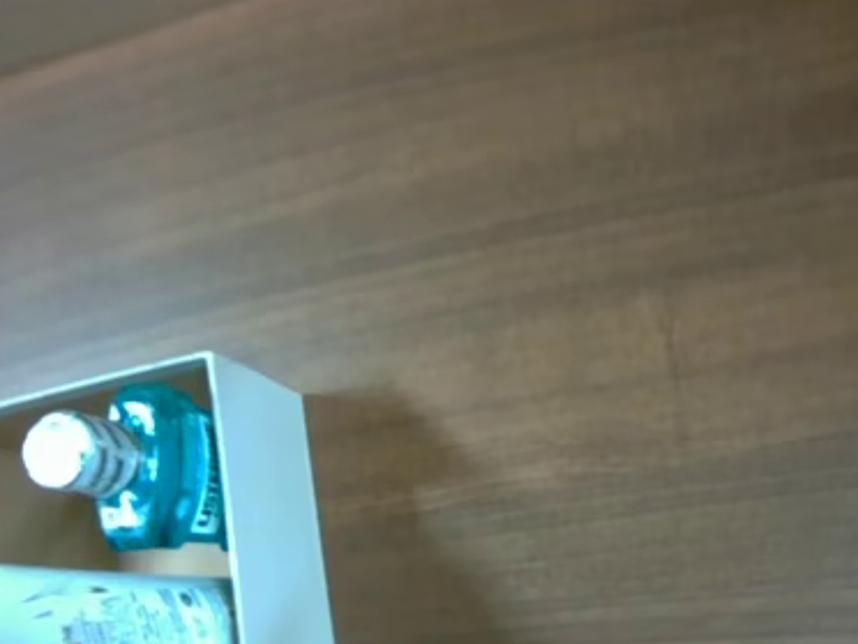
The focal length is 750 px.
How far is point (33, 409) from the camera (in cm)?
39.9
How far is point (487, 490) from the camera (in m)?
0.431
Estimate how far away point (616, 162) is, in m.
0.456
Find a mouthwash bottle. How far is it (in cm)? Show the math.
Pixel: (134, 458)
Edge pixels: (29, 472), (218, 463)
Span in pixels = √((218 - 29)² + (472 - 463)²) = 189 px
Actual span ≈ 8.4 cm
Depth = focal length × actual span / span in pixels = 750 × 8.4 / 189 = 33.3 cm
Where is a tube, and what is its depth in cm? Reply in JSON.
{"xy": [151, 622], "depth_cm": 31.0}
